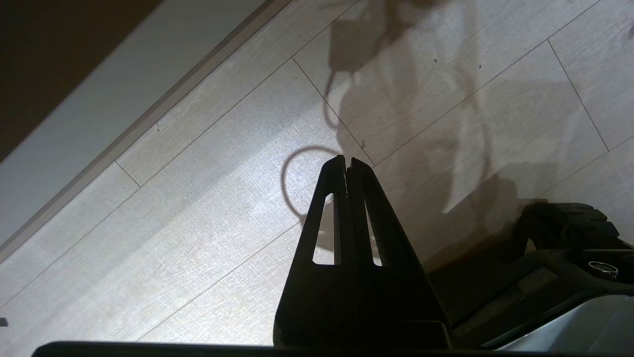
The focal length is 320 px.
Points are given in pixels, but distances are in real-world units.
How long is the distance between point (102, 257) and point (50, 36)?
1.122 ft

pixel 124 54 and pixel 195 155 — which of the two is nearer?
pixel 124 54

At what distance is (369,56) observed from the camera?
445 millimetres

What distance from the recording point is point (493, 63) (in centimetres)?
44.4

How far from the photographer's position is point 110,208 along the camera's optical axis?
1.678ft

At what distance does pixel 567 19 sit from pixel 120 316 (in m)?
0.833

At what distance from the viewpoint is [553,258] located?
31.7cm

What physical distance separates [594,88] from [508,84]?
0.121 metres

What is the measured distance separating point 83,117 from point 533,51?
596 mm

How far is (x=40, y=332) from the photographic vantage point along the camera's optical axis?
1.896 feet

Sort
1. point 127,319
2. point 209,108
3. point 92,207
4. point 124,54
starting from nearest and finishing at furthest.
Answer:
point 124,54 < point 209,108 < point 92,207 < point 127,319

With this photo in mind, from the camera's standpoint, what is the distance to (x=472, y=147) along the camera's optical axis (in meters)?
0.476

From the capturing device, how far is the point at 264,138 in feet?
1.567

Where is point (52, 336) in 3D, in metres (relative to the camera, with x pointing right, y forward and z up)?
(-0.483, 0.580, -0.285)

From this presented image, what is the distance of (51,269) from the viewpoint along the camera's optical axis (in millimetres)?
543

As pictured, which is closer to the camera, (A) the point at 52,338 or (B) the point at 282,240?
(B) the point at 282,240

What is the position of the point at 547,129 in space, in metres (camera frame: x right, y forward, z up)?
(0.334, 0.468, 0.075)

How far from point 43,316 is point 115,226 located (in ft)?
0.775

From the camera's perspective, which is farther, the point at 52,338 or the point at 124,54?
the point at 52,338

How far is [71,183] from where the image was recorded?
435 millimetres

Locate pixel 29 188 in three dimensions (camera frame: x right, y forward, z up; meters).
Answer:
(-0.385, 0.426, -0.011)

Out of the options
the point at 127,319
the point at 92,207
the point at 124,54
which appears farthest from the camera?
the point at 127,319

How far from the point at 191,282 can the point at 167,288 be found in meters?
0.045
